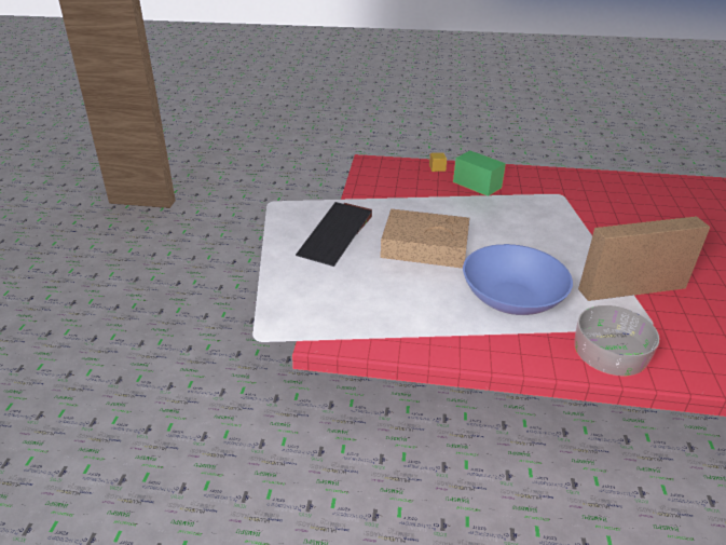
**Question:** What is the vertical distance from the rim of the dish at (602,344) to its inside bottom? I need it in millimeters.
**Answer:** approximately 33 millimetres

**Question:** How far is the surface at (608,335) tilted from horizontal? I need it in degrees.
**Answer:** approximately 0°

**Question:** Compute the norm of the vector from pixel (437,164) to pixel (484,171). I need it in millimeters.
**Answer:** approximately 123 millimetres

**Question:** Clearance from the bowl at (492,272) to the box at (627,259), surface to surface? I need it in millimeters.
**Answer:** approximately 27 millimetres

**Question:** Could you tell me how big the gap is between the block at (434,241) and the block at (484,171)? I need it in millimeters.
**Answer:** approximately 149 millimetres

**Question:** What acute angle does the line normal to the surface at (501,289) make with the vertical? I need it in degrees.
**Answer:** approximately 0°

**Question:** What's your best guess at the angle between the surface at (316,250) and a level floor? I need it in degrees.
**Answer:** approximately 9°

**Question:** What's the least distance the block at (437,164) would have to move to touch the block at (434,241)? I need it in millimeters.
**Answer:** approximately 226 millimetres

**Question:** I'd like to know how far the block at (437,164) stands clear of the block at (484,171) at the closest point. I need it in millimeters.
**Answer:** approximately 40 millimetres

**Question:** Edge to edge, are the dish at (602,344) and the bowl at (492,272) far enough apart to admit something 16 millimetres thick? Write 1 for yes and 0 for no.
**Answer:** 1

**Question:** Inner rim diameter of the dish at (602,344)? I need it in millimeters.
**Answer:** approximately 93 millimetres

